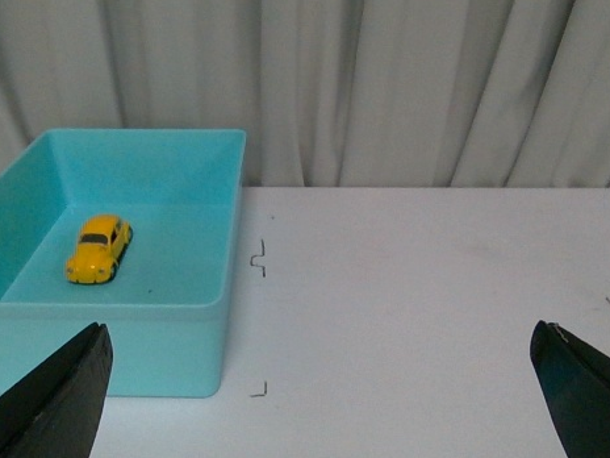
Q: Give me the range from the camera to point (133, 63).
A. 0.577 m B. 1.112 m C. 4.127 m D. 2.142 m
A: A
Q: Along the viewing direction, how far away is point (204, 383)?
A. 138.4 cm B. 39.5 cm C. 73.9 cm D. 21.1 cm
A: B
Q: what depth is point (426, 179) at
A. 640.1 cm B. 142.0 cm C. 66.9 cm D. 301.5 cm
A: C
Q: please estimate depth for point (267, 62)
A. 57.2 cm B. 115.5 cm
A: A
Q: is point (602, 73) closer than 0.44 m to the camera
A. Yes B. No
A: B
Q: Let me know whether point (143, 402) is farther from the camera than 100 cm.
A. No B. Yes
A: A
